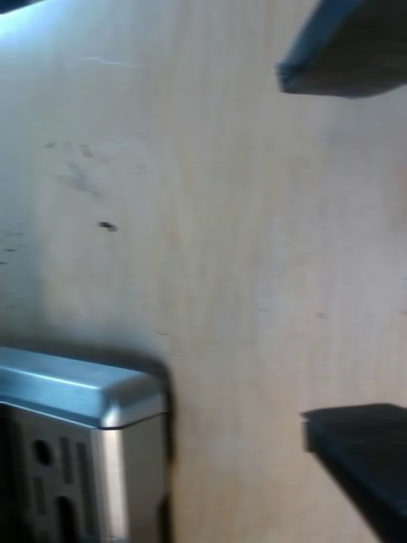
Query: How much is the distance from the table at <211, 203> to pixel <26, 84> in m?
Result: It comes to 0.188 meters.
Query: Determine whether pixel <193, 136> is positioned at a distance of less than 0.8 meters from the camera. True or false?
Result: True.
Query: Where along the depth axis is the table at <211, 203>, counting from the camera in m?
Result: Looks like 0.329 meters.
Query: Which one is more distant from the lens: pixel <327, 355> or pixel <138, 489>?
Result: Pixel <138, 489> is more distant.
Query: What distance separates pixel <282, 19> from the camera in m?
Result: Estimated at 0.287 meters.
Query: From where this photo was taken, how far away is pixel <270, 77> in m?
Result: I'd estimate 0.296 meters.
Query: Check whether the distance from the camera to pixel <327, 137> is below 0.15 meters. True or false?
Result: False.
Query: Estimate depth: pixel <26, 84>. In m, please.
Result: 0.401 meters, roughly.
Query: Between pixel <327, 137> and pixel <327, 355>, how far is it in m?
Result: 0.123 meters
